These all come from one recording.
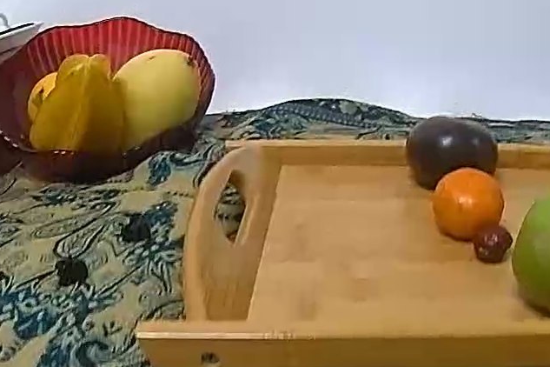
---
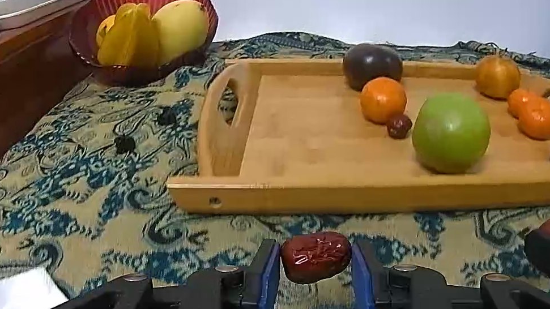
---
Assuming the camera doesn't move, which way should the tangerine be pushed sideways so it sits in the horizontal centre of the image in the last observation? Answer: left
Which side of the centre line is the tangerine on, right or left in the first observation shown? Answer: right
